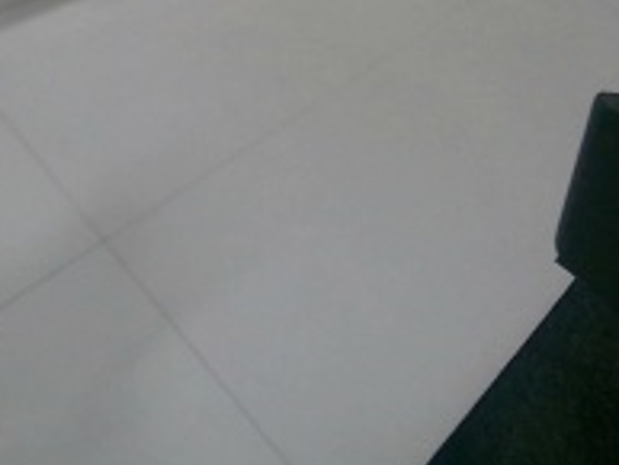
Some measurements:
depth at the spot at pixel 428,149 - 0.28m
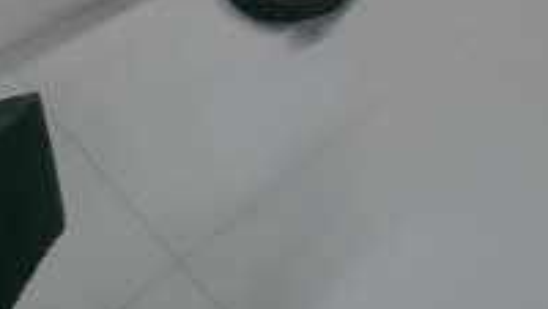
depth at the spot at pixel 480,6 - 0.25m
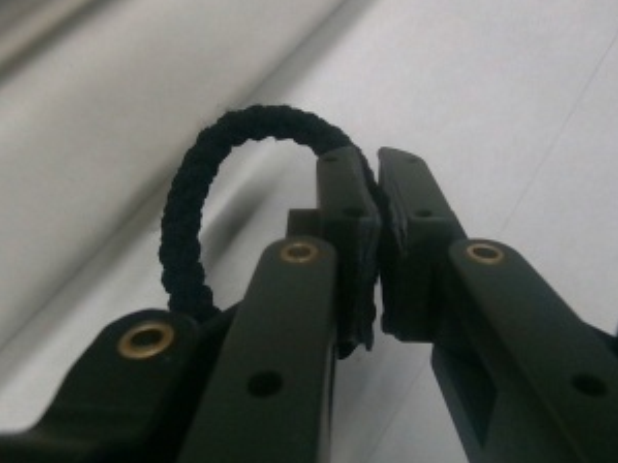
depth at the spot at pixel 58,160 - 0.14m
